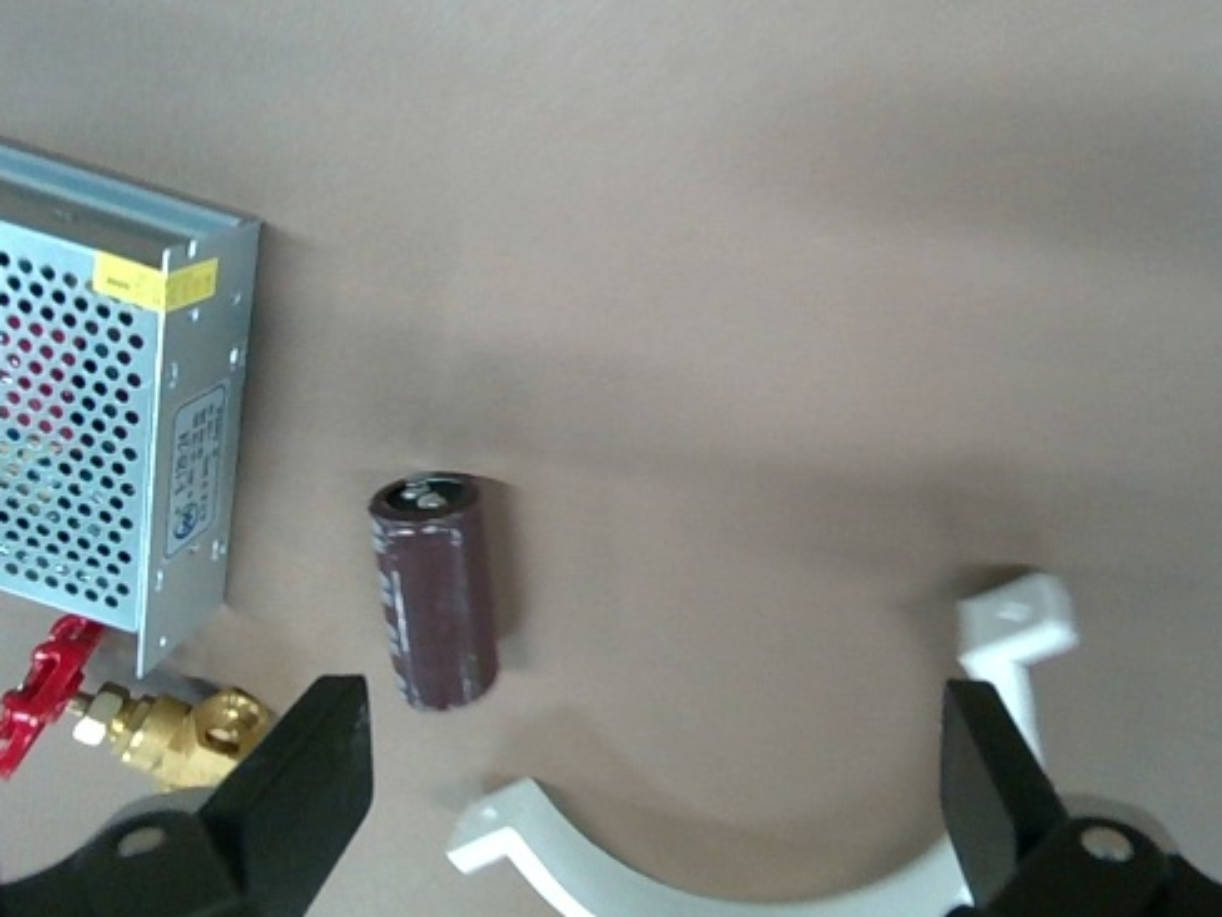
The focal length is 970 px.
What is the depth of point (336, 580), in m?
0.299
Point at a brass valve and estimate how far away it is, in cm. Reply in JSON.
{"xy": [133, 717], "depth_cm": 30.0}
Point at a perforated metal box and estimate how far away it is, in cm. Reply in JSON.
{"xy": [56, 404], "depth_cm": 24.7}
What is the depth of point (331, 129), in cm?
25.2
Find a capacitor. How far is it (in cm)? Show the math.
Location: (436, 592)
Edges: (426, 475), (443, 710)
Apparent size = √((443 - 426)² + (710 - 475)²) = 236 px
Real size ≈ 6.6 cm
Distance = focal length × real size / apparent size = 970 × 6.6 / 236 = 27.1 cm
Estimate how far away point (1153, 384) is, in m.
0.243
